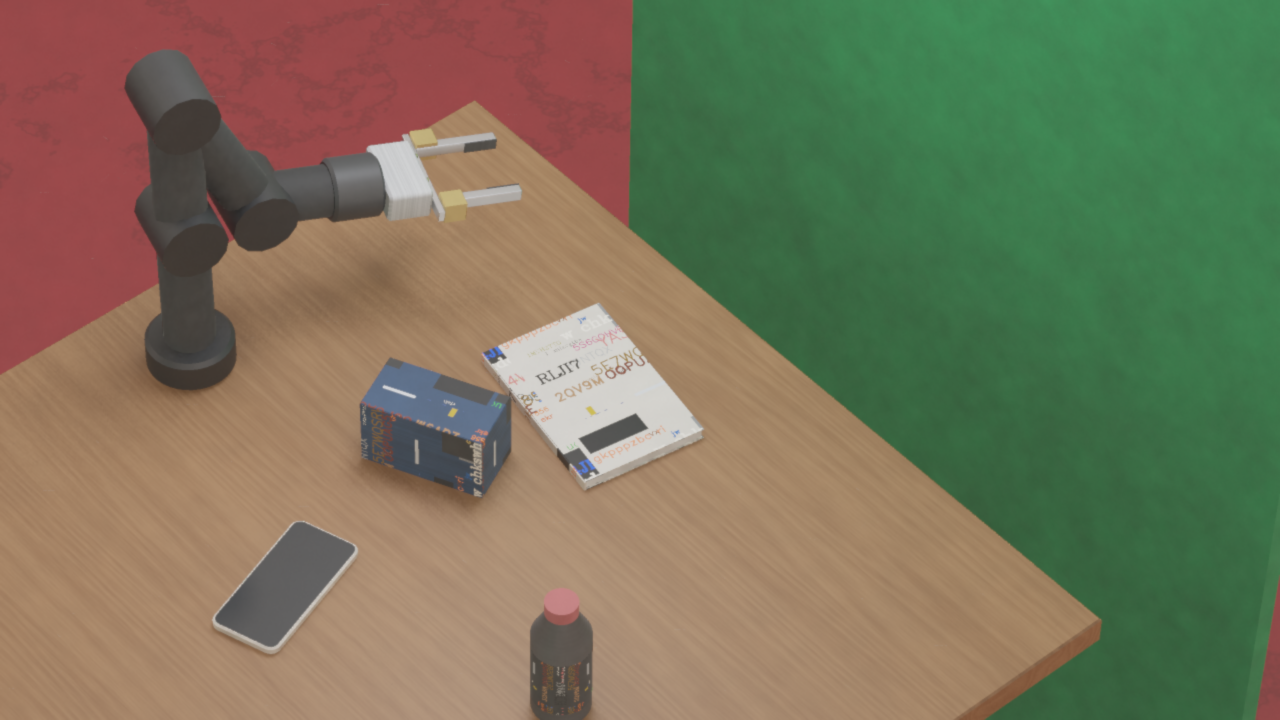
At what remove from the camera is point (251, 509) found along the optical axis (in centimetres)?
437.2

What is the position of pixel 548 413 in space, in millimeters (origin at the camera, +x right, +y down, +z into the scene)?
(-83, 49, 4441)

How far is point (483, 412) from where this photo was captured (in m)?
4.357

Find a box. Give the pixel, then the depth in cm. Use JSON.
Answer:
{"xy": [435, 427], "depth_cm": 434.4}

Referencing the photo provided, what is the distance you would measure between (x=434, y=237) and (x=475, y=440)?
336mm

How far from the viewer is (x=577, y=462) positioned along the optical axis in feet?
14.436

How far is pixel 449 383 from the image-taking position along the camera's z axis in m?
4.380

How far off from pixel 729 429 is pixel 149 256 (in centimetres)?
132.4

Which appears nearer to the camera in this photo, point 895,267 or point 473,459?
point 473,459

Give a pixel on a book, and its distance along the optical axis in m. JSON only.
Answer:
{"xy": [592, 396], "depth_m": 4.456}

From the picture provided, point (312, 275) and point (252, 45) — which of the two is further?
point (252, 45)

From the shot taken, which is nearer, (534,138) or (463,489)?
(463,489)

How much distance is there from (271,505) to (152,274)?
4.061 feet

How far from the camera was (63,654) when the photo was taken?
4253 mm

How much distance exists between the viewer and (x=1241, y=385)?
4.339 m

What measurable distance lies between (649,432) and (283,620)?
39.1 cm

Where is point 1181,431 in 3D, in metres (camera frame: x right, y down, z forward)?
(0.493, 0.065, 4.451)

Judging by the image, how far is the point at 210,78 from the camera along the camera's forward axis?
19.009ft

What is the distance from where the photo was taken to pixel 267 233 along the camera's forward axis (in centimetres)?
441.3
